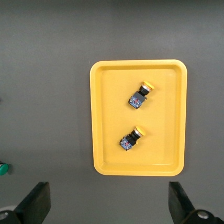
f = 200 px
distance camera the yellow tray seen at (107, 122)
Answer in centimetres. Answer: 61.0 centimetres, roughly.
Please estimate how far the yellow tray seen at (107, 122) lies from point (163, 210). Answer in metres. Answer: About 0.334 metres, straight-line.
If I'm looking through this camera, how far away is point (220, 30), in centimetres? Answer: Estimated at 53.7 centimetres.
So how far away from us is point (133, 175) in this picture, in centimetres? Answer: About 59.5 centimetres.
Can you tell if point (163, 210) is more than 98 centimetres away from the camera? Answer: no
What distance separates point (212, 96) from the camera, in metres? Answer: I'd estimate 0.564 metres.
